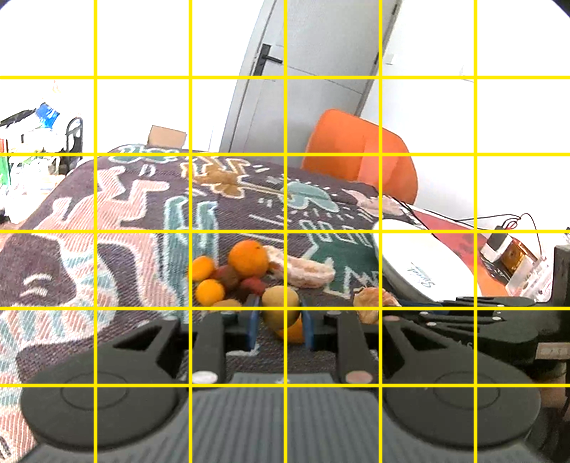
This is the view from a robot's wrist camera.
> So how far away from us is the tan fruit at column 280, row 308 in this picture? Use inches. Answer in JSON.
{"estimate_in": 5}
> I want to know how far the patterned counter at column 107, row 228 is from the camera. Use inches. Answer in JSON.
{"estimate_in": 10}
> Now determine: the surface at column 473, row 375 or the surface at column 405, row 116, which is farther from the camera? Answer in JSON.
{"estimate": "surface at column 405, row 116"}
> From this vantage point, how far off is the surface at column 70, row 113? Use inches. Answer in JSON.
{"estimate_in": 44}
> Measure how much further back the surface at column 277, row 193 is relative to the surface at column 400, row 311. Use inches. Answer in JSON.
{"estimate_in": 10}
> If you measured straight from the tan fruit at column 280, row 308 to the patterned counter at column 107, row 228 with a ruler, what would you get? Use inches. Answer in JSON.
{"estimate_in": 9}
